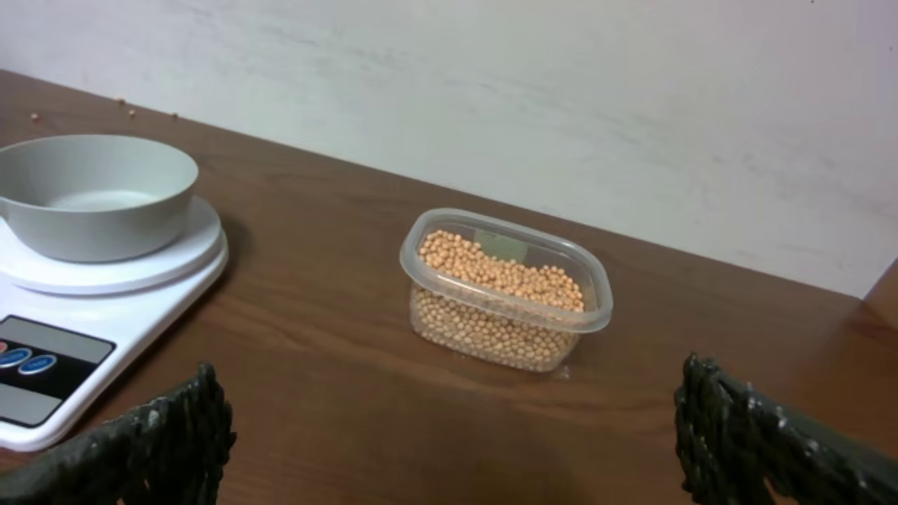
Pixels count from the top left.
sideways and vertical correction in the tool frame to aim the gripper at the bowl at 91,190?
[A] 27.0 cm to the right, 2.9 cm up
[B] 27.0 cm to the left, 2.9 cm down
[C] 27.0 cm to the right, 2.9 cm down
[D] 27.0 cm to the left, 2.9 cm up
B
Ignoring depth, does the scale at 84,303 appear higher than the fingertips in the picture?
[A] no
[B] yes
B
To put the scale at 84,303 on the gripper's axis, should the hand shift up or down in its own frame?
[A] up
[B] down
B
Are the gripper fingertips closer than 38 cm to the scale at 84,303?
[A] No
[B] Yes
B
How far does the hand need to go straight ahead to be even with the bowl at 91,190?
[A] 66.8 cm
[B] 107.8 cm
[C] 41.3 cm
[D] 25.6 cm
D
